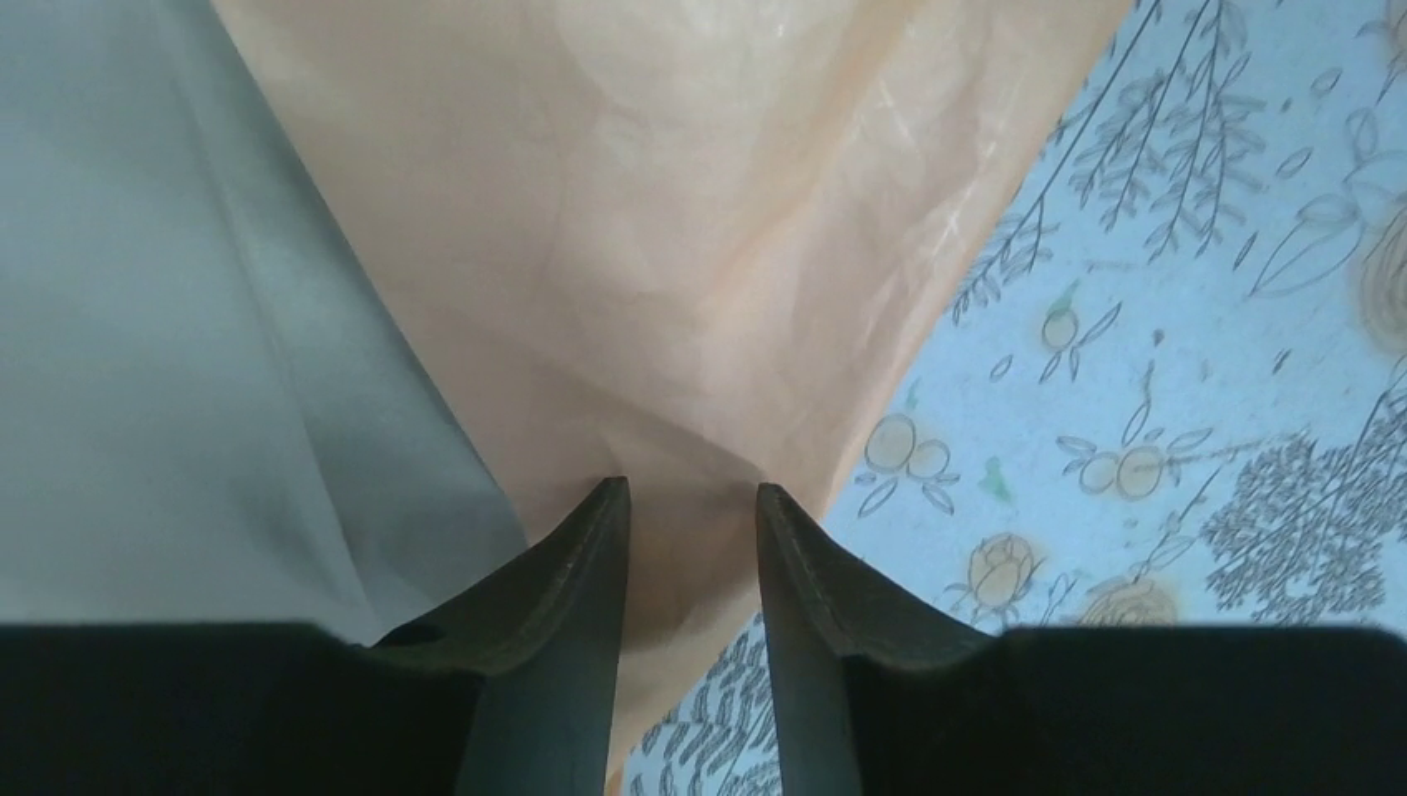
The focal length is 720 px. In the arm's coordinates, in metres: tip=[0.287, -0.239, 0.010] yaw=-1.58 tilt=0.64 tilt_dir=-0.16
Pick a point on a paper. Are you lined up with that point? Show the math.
Paper: pixel (666, 194)
Spot straight below the gripper: (696, 493)
Error right in the image: about -0.006 m
Error up in the image: about 0.061 m
Image right, in the arm's axes = (cos(yaw), sin(yaw)) = (cos(-1.58), sin(-1.58)) = (-0.009, -1.000)
Image up, in the arm's axes = (-sin(yaw), cos(yaw)) = (1.000, -0.009)
Move = error right * image right + error up * image up = -0.006 * (-0.009, -1.000) + 0.061 * (1.000, -0.009) = (0.061, 0.005) m
Target = tip + move = (0.287, -0.239) + (0.061, 0.005) = (0.348, -0.234) m
Distance to move = sqrt(0.061^2 + 0.005^2) = 0.061 m
Lined up (within 0.02 m)? 0.061 >= 0.02, so no
